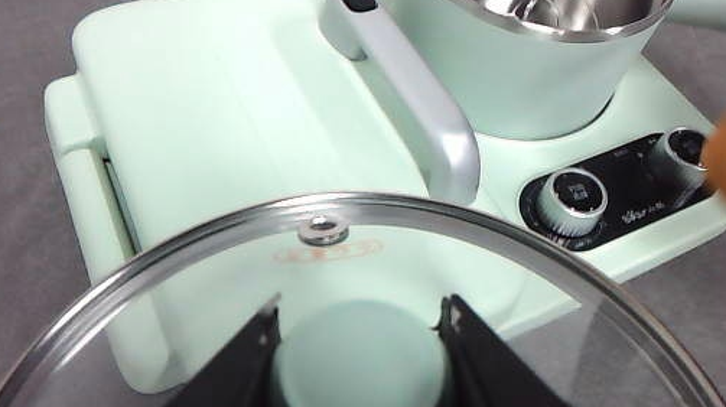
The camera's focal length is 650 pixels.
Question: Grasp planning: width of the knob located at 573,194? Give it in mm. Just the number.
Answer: 33

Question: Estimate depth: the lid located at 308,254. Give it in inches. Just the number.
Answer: 7.2

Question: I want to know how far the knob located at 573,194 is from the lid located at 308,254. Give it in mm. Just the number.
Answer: 213

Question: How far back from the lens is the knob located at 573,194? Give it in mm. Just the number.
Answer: 353

